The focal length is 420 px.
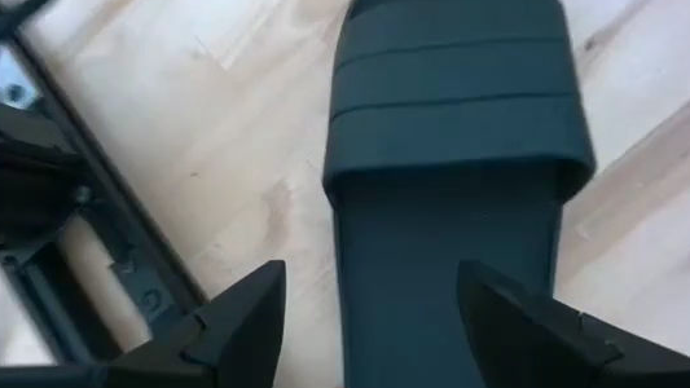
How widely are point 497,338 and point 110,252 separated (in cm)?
18.4

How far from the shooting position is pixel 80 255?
0.731 ft

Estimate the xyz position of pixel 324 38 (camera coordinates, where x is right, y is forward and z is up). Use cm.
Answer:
(-1.1, 21.9, 8.0)

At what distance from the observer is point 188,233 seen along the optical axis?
220 millimetres

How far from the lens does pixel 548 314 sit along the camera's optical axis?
7.4cm

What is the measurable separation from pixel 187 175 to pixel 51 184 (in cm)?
6.2

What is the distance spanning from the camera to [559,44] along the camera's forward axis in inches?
5.66

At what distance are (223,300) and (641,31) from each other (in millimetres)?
210

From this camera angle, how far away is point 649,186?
7.05 inches

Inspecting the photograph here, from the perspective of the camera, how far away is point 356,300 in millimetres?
180

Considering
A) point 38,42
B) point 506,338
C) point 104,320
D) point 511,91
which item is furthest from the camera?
point 38,42

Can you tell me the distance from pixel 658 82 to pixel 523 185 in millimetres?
82

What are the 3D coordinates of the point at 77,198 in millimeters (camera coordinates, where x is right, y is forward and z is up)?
(-131, 201, -2)

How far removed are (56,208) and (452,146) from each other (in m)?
0.181

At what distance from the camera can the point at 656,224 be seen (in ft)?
0.579

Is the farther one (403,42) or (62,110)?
(62,110)

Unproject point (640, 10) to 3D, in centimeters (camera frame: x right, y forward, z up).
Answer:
(13.1, 18.9, 8.1)

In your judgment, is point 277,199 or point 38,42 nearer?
point 277,199

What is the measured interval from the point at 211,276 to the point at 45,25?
194 millimetres

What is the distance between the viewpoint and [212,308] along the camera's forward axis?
0.076 meters

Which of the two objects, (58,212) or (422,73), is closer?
(422,73)

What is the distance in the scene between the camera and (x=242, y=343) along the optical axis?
69 mm

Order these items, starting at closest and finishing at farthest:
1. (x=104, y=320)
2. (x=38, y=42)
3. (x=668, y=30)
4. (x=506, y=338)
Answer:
(x=506, y=338), (x=668, y=30), (x=104, y=320), (x=38, y=42)
